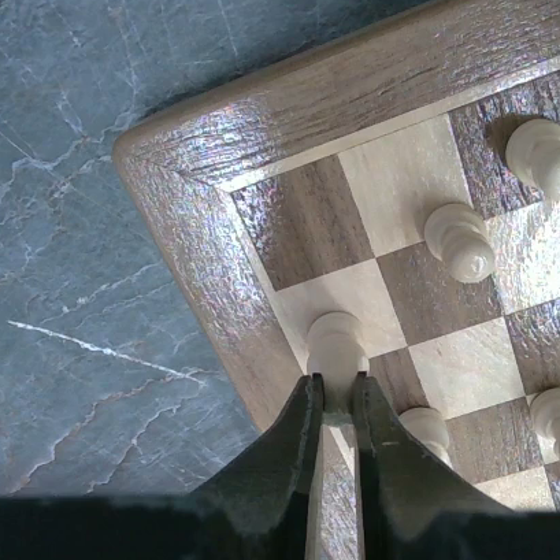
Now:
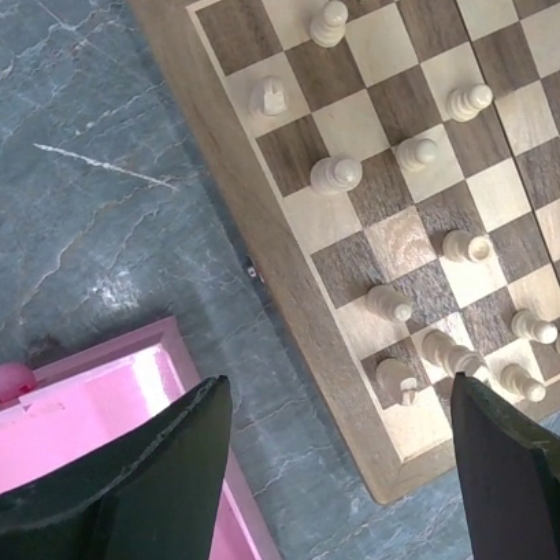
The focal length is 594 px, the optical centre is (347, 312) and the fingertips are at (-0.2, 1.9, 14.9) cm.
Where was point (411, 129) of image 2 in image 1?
out of view
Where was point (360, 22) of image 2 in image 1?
[517, 217]
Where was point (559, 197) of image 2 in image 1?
out of view
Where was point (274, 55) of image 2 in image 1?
[358, 263]
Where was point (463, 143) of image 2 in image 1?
out of view
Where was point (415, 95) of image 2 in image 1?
out of view
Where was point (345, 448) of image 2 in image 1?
out of view
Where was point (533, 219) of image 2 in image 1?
out of view
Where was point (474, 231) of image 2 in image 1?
out of view
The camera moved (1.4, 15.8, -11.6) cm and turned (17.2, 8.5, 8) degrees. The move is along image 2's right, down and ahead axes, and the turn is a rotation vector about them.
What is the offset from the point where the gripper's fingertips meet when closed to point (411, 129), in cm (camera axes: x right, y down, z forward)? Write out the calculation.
Match in image 1: out of view, so can't triangulate
Depth ≈ 29.6 cm
Right of the camera = (x - centre x) · depth / focal length = (411 - 347) · 29.6 / 594 = 3.2 cm
Down from the camera = (y - centre y) · depth / focal length = (129 - 312) · 29.6 / 594 = -9.1 cm
From the fingertips = (right, down, depth) - fingertips = (3.2, -9.1, 29.6) - (-0.2, 1.9, 14.9) = (3.4, -11.0, 14.7) cm
Between the fingers? no
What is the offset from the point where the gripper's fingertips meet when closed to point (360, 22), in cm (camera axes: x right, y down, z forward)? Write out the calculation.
Match in image 1: (517, 217)
Lens distortion: small
With the camera's turn undone = (517, 217) rotated by (-17.2, -8.5, -8) degrees = (422, 381)
Shift in y = 381 - 22 = 359 px
Pixels from centre = 381 - 312 = 69 px
Depth = (focal length · move down - pixels from centre · move ahead) / shift = (594 · 15.8 - 69 · (-11.6)) / 359 = (9385.2 - (-800.4)) / 359 = 10185.6 / 359 = 28.4 cm
Right of the camera = (x - centre x) · depth / focal length = (360 - 347) · 28.4 / 594 = 0.6 cm
Down from the camera = (y - centre y) · depth / focal length = (22 - 312) · 28.4 / 594 = -13.9 cm
From the fingertips = (right, down, depth) - fingertips = (0.6, -13.9, 28.4) - (-0.2, 1.9, 14.9) = (0.8, -15.8, 13.5) cm
Between the fingers? no
